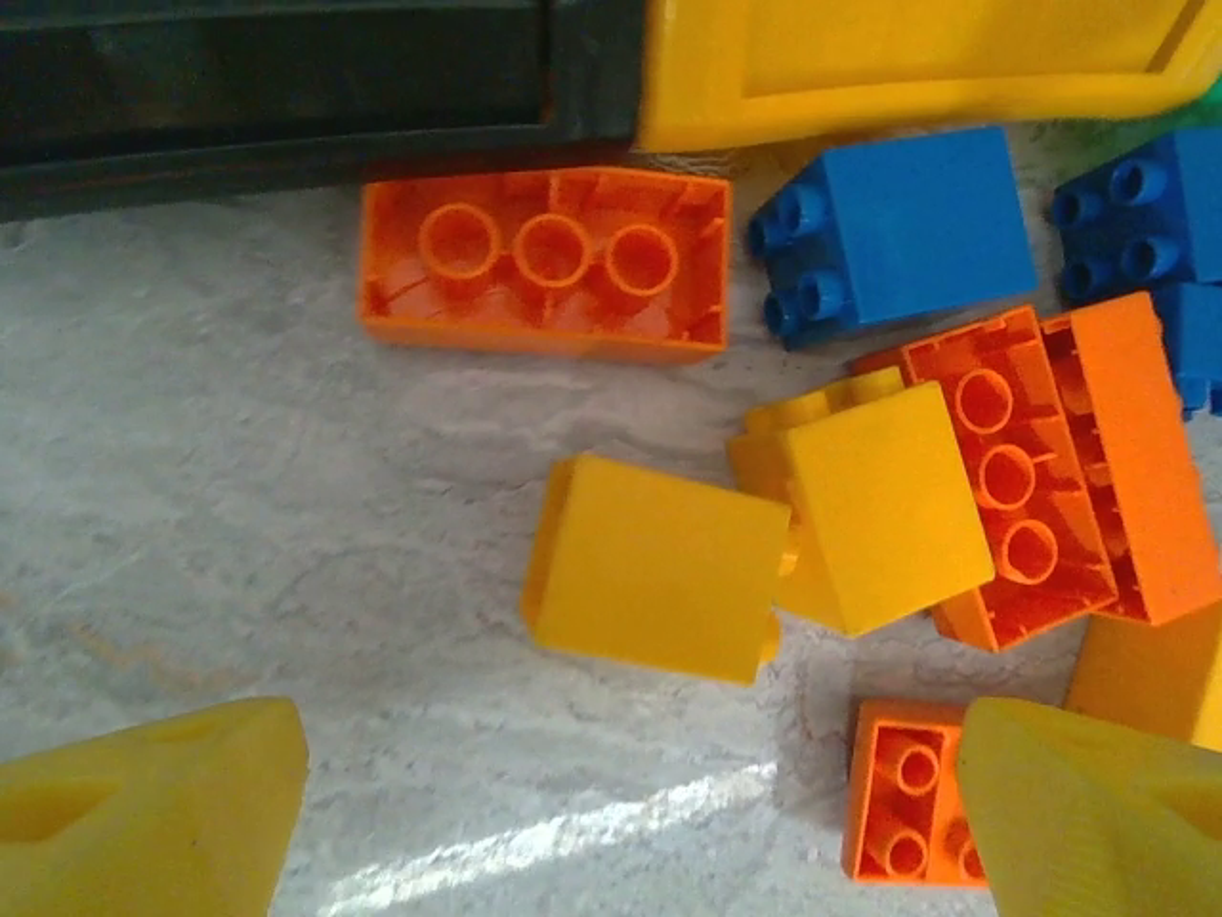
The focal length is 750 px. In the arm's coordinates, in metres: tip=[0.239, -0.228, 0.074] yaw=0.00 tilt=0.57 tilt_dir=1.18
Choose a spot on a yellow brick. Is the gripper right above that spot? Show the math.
Yellow brick: at (653, 566)
Going straight down, the gripper lands at: (560, 655)
Gap right in the picture ≈ 0.010 m
Gap up in the picture ≈ 0.019 m
Picture right, in the arm's axes = (cos(yaw), sin(yaw)) = (cos(0.00), sin(0.00)) = (1.000, 0.000)
Picture up, in the arm's axes = (-sin(yaw), cos(yaw)) = (0.000, 1.000)
Move = gap right · picture right + gap up · picture up = 0.010 · (1.000, 0.000) + 0.019 · (0.000, 1.000) = (0.010, 0.019) m
Goal = tip + move = (0.239, -0.228) + (0.010, 0.019) = (0.249, -0.209) m
Length of the move = √(0.010² + 0.019²) = 0.021 m
Lined up (within 0.02 m)? 0.021 ≥ 0.02, so no
